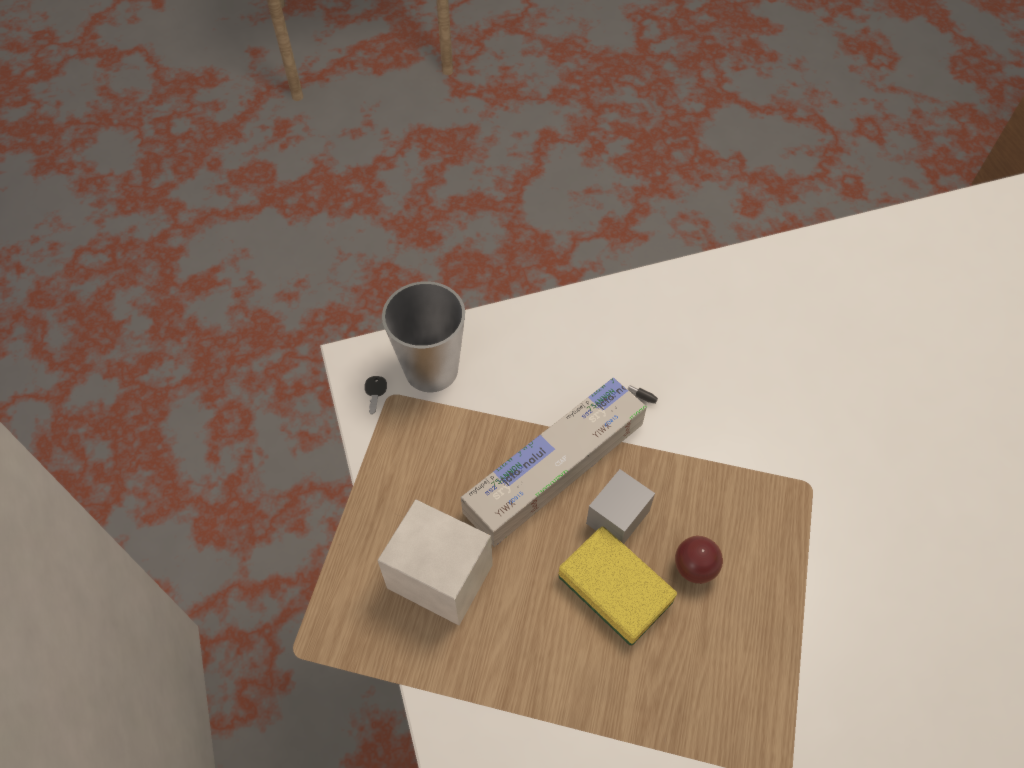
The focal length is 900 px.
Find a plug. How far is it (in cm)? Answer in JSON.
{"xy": [643, 394], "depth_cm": 92.6}
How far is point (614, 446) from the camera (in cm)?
89.8
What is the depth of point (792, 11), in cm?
240.7
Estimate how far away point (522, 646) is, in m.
0.797
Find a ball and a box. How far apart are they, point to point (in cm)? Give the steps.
Ball: pixel (698, 559), depth ≈ 79.6 cm
Box: pixel (436, 561), depth ≈ 76.4 cm
Offset in the image plane ≈ 22.9 cm
Depth offset = 79.6 - 76.4 = 3.2 cm
Total distance = √(offset in the image plane² + depth offset²) = √(22.9² + 3.2²) = 23.1 cm
